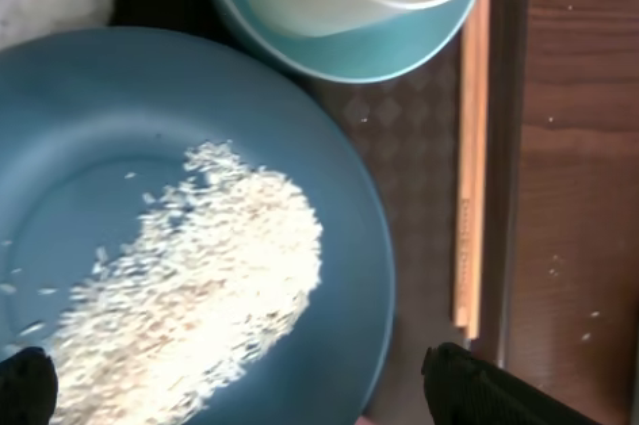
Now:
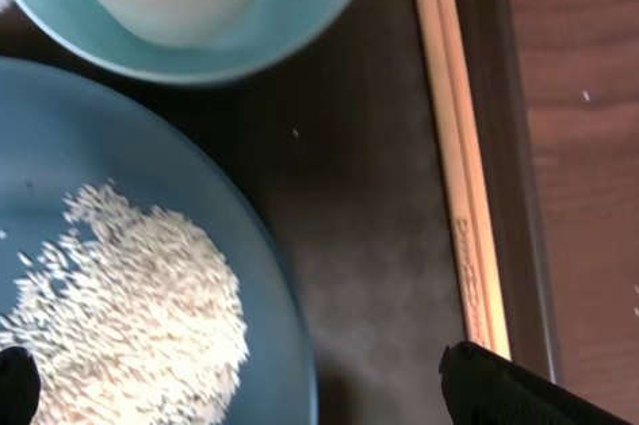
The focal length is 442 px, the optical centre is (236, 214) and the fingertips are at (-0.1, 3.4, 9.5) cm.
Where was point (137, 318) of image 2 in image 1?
[239, 252]
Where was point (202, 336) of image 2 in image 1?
[287, 269]
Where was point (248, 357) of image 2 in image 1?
[318, 286]
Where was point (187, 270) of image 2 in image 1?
[283, 218]
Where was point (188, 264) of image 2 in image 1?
[285, 214]
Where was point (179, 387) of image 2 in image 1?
[263, 307]
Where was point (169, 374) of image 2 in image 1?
[258, 296]
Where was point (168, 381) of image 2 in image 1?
[256, 301]
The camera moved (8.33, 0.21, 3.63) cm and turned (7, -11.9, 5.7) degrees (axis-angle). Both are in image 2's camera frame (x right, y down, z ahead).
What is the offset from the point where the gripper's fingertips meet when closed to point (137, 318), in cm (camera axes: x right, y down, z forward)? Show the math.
Match in image 1: (239, 252)
Lens distortion: small
With the camera's turn undone = (239, 252) rotated by (-7, 11.9, -5.7) degrees = (340, 304)
Parallax in x = 340 − 137 = 203 px
Pixels from centre = 340 − 236 = 104 px
Depth = (focal length × move right − pixels from centre × move ahead) ÷ parallax = (442 × 8.33 − 104 × 3.63) ÷ 203 = (3681.86 − 377.52) ÷ 203 = 3304.34 ÷ 203 = 16.3 cm
Right of the camera = (x − centre x) × depth ÷ focal length = (137 − 236) × 16.3 ÷ 442 = -3.7 cm
Down from the camera = (y − centre y) × depth ÷ focal length = (318 − 214) × 16.3 ÷ 442 = 3.8 cm
From the fingertips = (right, down, depth) − fingertips = (-3.7, 3.8, 16.3) − (-0.1, 3.4, 9.5) = (-3.6, 0.4, 6.8) cm
Between the fingers? no
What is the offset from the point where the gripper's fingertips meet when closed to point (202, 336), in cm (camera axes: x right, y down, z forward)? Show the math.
Match in image 1: (287, 269)
Lens distortion: small
With the camera's turn undone = (287, 269) rotated by (-7, 11.9, -5.7) degrees = (395, 319)
Parallax in x = 395 − 202 = 193 px
Pixels from centre = 395 − 236 = 159 px
Depth = (focal length × move right − pixels from centre × move ahead) ÷ parallax = (442 × 8.33 − 159 × 3.63) ÷ 193 = (3681.86 − 577.17) ÷ 193 = 3104.69 ÷ 193 = 16.1 cm
Right of the camera = (x − centre x) × depth ÷ focal length = (202 − 236) × 16.1 ÷ 442 = -1.2 cm
Down from the camera = (y − centre y) × depth ÷ focal length = (336 − 214) × 16.1 ÷ 442 = 4.4 cm
From the fingertips = (right, down, depth) − fingertips = (-1.2, 4.4, 16.1) − (-0.1, 3.4, 9.5) = (-1.1, 1.0, 6.6) cm
Between the fingers? no
